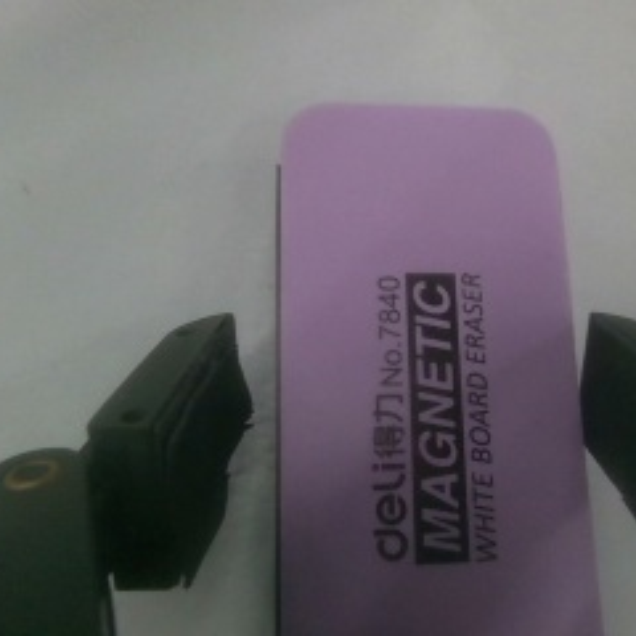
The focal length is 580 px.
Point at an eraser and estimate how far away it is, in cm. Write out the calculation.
Location: (417, 266)
Endpoints: (280, 371), (574, 368)
Span in pixels = √((574 - 280)² + (371 - 368)²) = 294 px
Real span ≈ 4.5 cm
Depth = focal length × real span / span in pixels = 580 × 4.5 / 294 = 8.9 cm
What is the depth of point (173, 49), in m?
0.130
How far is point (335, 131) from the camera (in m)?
0.097
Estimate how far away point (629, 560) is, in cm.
12.3
